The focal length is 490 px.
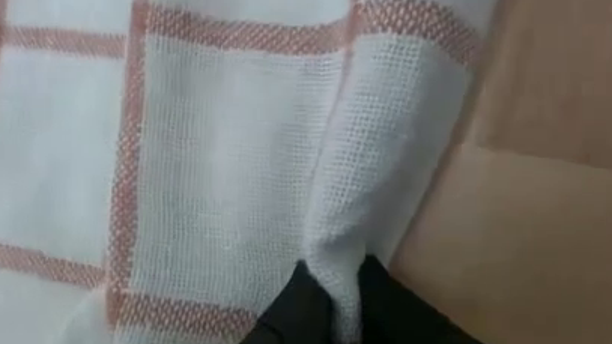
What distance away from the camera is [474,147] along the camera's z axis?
0.10 meters

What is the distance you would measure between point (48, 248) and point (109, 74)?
2.02 inches

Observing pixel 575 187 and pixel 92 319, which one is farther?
pixel 92 319

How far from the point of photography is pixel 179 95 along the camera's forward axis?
0.12 meters

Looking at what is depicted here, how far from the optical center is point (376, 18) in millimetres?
102

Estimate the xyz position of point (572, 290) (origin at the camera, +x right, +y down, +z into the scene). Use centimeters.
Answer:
(5.3, 2.4, 9.6)

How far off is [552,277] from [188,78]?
94 millimetres

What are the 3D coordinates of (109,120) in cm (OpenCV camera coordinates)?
(-5.2, -1.3, 12.9)

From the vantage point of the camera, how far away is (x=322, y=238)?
101 mm

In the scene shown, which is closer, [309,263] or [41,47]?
[309,263]

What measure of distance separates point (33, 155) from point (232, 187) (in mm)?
63

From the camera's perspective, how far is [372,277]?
0.09 metres

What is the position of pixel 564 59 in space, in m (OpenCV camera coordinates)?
(0.051, -0.022, 0.098)

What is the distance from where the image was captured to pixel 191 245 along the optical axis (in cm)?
11.7

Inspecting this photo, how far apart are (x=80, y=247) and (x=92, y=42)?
0.182ft

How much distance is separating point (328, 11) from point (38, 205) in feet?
0.31

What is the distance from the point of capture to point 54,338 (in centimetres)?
13.1

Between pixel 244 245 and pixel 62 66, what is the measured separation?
74mm

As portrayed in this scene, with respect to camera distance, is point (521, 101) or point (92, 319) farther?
point (92, 319)

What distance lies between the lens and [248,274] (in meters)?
0.11

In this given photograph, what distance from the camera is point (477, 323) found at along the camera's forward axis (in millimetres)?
102
